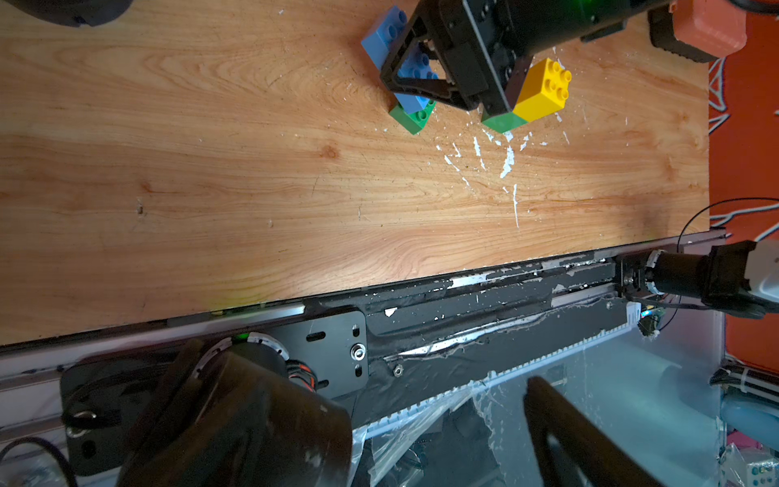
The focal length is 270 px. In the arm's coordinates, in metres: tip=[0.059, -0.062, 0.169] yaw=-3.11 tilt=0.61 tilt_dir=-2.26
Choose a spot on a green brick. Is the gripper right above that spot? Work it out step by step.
Green brick: at (415, 117)
Spot straight below the gripper: (319, 293)
Offset right in the picture ≈ 0.083 m
Offset up in the picture ≈ 0.146 m
Picture right, in the arm's axes = (cos(yaw), sin(yaw)) = (cos(-3.11), sin(-3.11)) = (-1.000, -0.032)
Picture up, in the arm's axes = (-sin(yaw), cos(yaw)) = (0.032, -1.000)
Move = offset right · picture right + offset up · picture up = 0.083 · (-1.000, -0.032) + 0.146 · (0.032, -1.000) = (-0.078, -0.149) m
New position = tip + move = (0.059, -0.062) + (-0.078, -0.149) = (-0.019, -0.211) m
Length of the move = √((-0.078)² + (-0.149)²) = 0.168 m
Lined up (within 0.02 m)? 0.168 ≥ 0.02, so no
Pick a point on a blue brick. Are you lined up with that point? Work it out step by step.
Blue brick: at (385, 33)
Spot straight below the gripper: (319, 293)
Offset right in the picture ≈ 0.046 m
Offset up in the picture ≈ 0.196 m
Picture right, in the arm's axes = (cos(yaw), sin(yaw)) = (cos(-3.11), sin(-3.11)) = (-1.000, -0.032)
Picture up, in the arm's axes = (-sin(yaw), cos(yaw)) = (0.032, -1.000)
Move = offset right · picture right + offset up · picture up = 0.046 · (-1.000, -0.032) + 0.196 · (0.032, -1.000) = (-0.040, -0.197) m
New position = tip + move = (0.059, -0.062) + (-0.040, -0.197) = (0.019, -0.259) m
Length of the move = √((-0.040)² + (-0.197)²) = 0.201 m
Lined up (within 0.02 m)? 0.201 ≥ 0.02, so no
